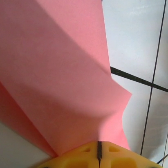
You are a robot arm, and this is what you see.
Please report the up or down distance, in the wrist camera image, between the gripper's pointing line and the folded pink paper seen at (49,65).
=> Up 0.052 meters
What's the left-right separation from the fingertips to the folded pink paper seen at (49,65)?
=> Left 0.021 meters
